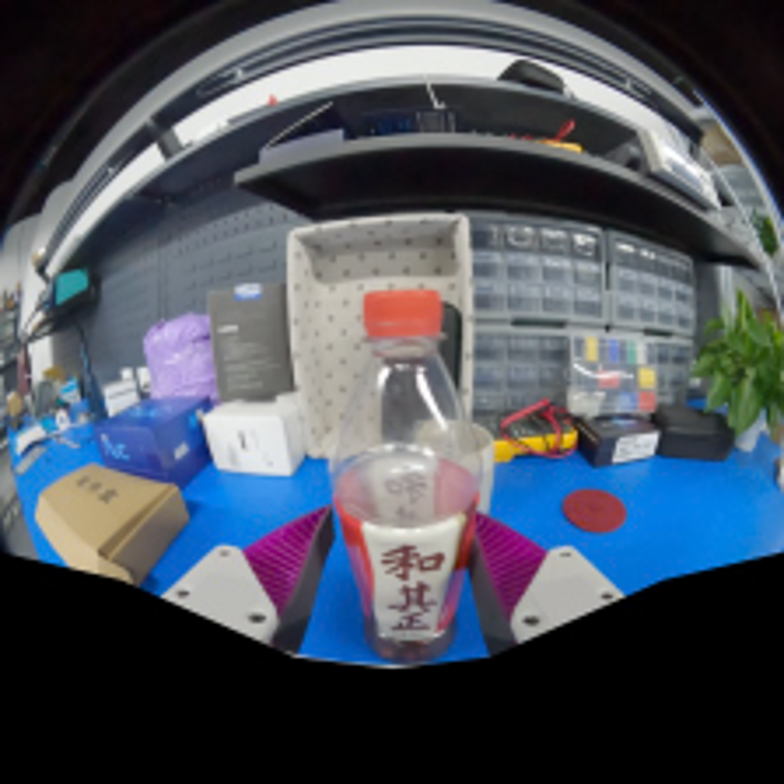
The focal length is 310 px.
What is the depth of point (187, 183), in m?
0.554
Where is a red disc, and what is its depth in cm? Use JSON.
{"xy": [589, 509], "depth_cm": 28.6}
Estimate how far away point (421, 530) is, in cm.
9.6
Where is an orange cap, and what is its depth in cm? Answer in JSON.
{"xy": [386, 313], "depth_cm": 9.8}
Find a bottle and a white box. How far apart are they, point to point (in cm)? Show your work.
Bottle: pixel (404, 463), depth ≈ 9.6 cm
White box: pixel (264, 439), depth ≈ 40.3 cm
Difference in the image plane ≈ 19.3 cm
Depth difference = 40.3 - 9.6 = 30.7 cm
Total distance = √(difference in the image plane² + depth difference²) = √(19.3² + 30.7²) = 36.3 cm
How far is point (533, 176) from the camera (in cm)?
34.4
